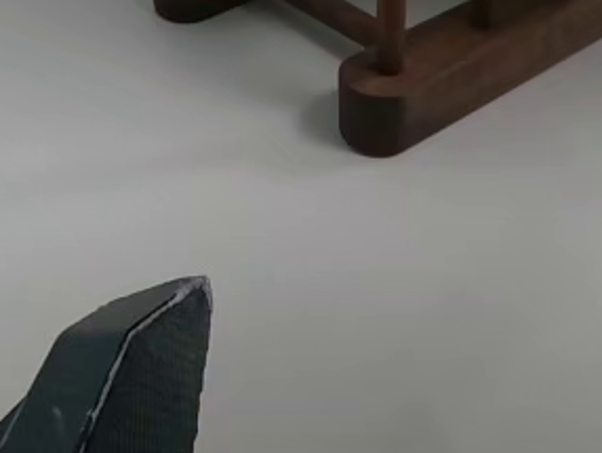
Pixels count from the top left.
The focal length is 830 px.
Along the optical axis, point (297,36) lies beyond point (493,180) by 5 cm.
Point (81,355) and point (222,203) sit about 14 cm from each other.
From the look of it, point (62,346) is 8 cm from the camera.
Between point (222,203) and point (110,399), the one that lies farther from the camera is point (222,203).
